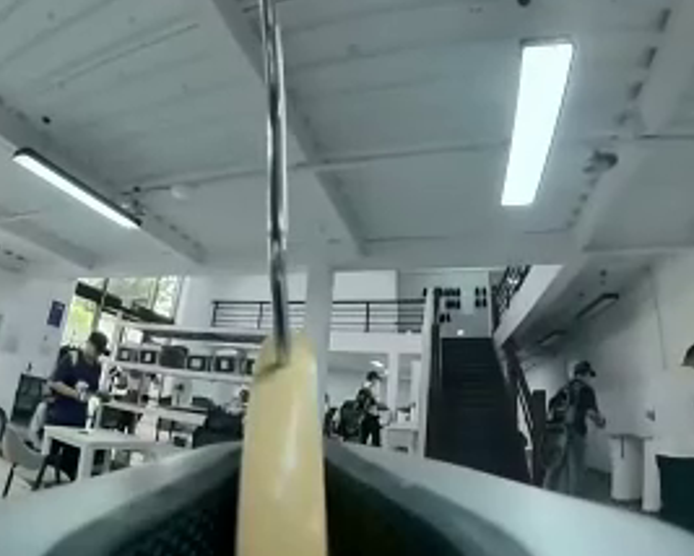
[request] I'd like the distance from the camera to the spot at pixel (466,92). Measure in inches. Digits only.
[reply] 76.8
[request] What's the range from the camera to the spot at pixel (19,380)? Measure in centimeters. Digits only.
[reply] 455.5
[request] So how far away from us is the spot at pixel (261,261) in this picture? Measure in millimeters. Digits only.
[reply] 4157
